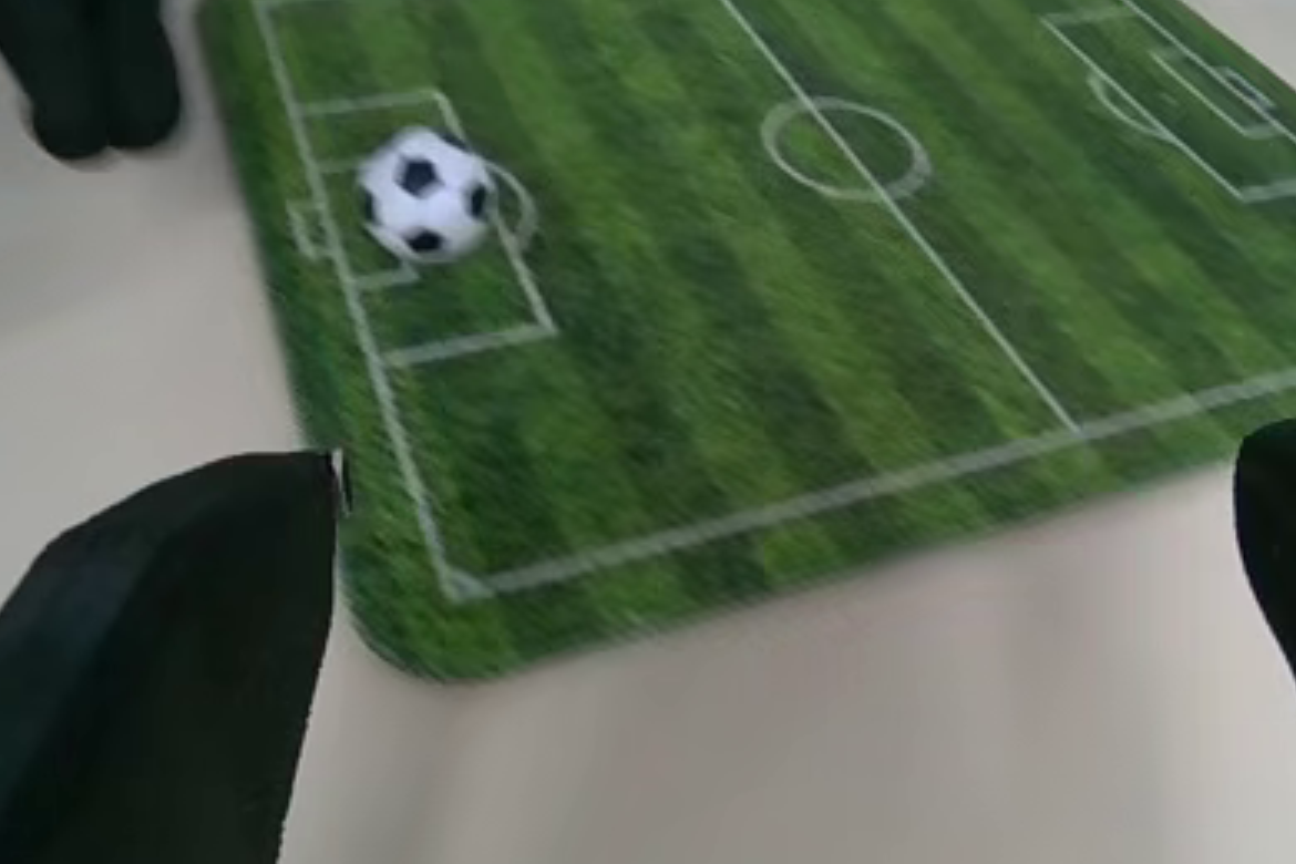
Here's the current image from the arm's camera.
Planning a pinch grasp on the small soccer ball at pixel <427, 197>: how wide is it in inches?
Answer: 0.9 in.
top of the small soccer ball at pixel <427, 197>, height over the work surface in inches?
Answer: 0.9 in.
